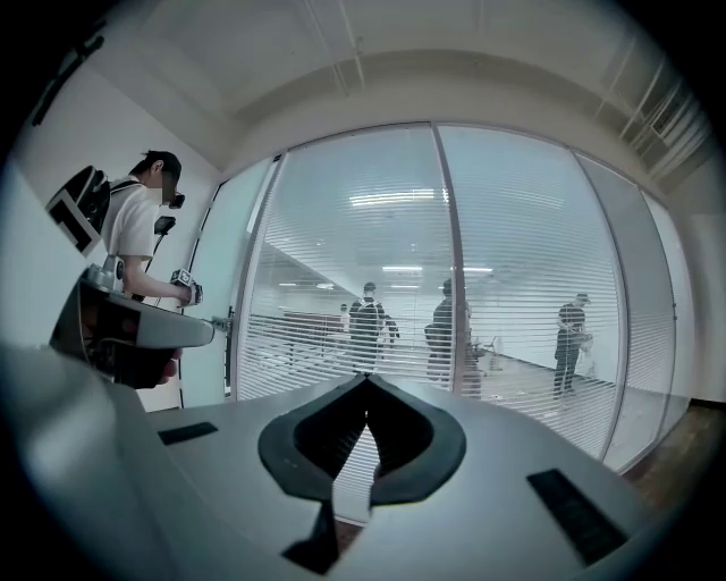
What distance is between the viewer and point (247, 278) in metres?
0.83

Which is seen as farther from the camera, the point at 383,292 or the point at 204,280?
the point at 204,280

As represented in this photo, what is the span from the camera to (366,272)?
2.273 feet

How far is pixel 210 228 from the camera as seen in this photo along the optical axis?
110.4 centimetres

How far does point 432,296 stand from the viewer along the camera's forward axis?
60.9 cm

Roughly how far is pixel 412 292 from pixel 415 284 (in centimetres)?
3.3

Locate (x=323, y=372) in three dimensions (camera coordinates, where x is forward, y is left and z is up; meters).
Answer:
(0.645, 0.163, -0.341)

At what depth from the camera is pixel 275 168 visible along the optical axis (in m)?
1.01

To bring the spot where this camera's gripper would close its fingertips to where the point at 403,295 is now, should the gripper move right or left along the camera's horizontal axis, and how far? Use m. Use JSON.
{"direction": "right", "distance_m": 0.155}

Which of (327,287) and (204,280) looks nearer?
(327,287)

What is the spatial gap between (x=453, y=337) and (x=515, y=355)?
10.14 inches

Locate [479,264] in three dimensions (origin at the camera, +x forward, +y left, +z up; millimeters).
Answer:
(581, -441, 91)

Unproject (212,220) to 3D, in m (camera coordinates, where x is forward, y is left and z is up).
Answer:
(1.122, 1.293, 0.582)

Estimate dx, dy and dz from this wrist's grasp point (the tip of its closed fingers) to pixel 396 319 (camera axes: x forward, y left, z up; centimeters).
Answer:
(51.9, -12.7, -6.1)

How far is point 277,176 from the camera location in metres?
0.98

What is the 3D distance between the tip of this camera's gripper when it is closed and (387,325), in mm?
537

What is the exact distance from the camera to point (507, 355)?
1.600 feet

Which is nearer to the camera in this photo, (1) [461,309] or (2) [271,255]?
(1) [461,309]

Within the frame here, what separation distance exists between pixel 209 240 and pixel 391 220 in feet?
4.62

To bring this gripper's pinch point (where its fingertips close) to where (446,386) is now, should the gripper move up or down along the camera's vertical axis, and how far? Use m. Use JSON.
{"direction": "down", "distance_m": 0.292}

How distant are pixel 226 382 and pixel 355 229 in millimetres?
1094

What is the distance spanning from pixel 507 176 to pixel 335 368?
47.48 inches

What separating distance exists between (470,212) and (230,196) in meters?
1.69

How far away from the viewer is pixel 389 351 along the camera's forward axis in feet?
1.98

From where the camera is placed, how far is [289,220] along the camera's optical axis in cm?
86.3
